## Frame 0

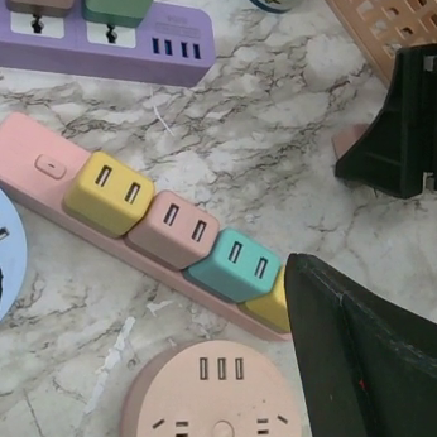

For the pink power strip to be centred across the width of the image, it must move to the right.
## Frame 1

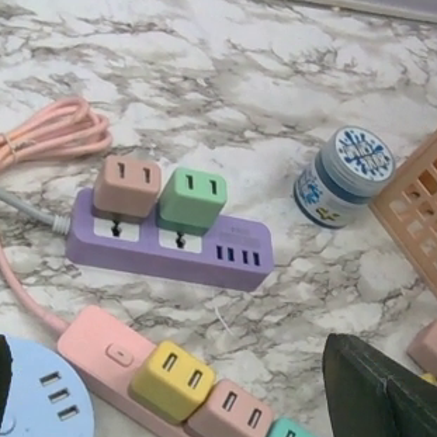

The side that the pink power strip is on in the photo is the left.
